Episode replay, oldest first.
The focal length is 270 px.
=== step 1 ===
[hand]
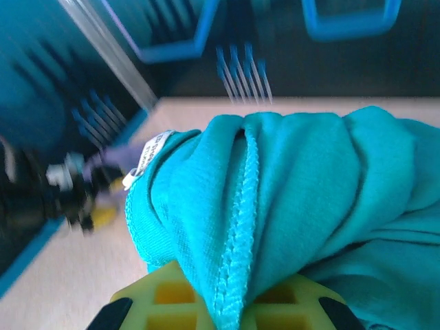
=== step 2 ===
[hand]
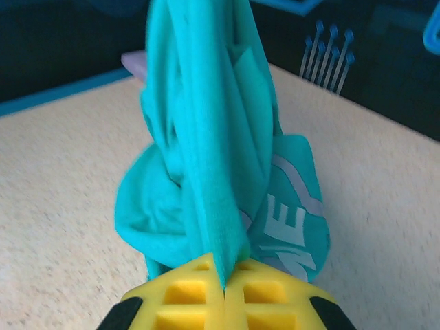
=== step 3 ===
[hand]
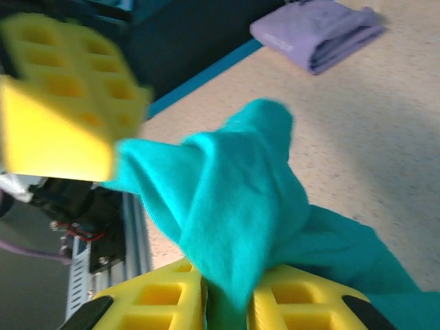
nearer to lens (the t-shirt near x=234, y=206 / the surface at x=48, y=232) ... The t-shirt near x=234, y=206
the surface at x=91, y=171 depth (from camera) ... 9 centimeters
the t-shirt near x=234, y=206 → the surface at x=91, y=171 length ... 5 centimeters
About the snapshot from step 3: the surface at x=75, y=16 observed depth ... 11 centimeters
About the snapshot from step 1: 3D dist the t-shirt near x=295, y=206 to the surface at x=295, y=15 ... 47 centimeters
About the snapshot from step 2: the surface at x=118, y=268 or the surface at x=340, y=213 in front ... The surface at x=118, y=268
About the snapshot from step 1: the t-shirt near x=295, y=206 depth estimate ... 7 centimeters
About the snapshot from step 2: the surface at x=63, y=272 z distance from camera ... 32 centimeters
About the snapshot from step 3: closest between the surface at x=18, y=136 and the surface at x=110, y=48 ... The surface at x=18, y=136
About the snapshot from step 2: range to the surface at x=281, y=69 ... 72 centimeters
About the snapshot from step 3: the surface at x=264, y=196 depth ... 8 centimeters
